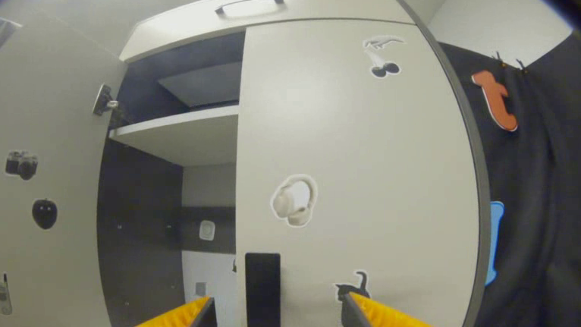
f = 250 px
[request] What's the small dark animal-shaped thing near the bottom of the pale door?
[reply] It's a sticker of a black cat.
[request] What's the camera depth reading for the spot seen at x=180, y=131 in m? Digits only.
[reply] 0.338
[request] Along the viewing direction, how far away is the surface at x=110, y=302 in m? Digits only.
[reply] 0.231
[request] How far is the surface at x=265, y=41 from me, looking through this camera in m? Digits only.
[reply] 0.286
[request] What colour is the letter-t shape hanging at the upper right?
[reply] The t shape is orange.
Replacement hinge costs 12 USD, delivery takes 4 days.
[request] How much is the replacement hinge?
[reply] 12 USD
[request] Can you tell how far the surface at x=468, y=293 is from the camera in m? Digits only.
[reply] 0.176
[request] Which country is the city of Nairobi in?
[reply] Nairobi is in Kenya.
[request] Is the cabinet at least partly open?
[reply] Yes, partly open.
